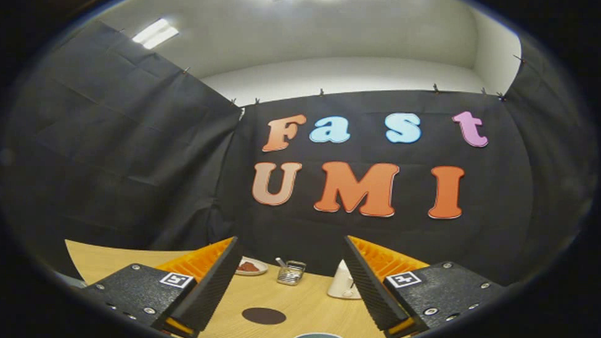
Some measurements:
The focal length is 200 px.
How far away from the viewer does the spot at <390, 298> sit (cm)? Depth: 7cm.
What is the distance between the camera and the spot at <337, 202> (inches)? I'd say 38in.
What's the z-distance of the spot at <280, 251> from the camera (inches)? Approximately 40in.
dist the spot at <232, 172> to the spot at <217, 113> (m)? About 0.55m.
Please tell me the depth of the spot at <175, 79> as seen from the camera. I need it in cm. Close to 108cm.
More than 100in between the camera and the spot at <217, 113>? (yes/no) no
